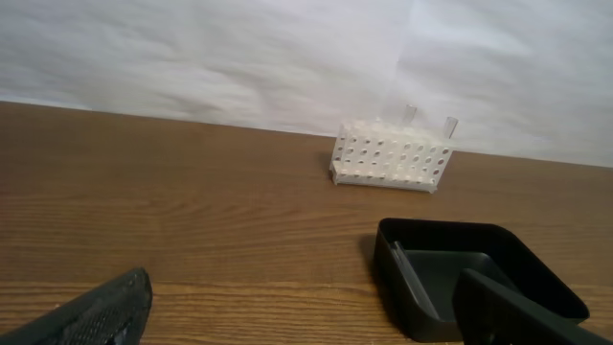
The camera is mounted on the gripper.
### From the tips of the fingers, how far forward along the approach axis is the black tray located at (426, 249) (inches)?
9.3 in

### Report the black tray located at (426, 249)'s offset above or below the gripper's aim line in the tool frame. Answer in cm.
Down 18.2 cm

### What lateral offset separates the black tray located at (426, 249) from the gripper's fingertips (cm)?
Right 15.1 cm

